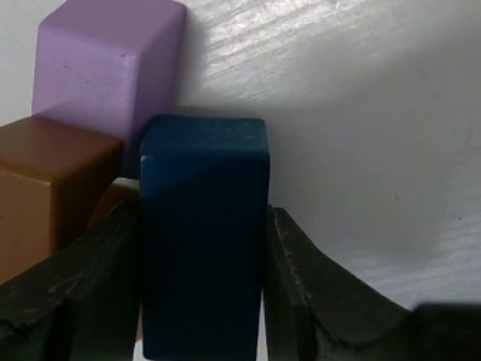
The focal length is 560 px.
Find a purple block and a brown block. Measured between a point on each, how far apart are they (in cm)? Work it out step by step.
Purple block: pixel (106, 53), depth ≈ 13.5 cm
Brown block: pixel (27, 184), depth ≈ 11.7 cm
Offset across the image ≈ 3.3 cm
Depth offset = 13.5 - 11.7 = 1.8 cm
Total distance = sqrt(offset across the image^2 + depth offset^2) = sqrt(3.3^2 + 1.8^2) = 3.8 cm
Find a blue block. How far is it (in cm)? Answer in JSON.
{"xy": [204, 166], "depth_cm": 12.8}
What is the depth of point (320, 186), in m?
0.153
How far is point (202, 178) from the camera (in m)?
0.129
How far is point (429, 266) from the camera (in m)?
0.150
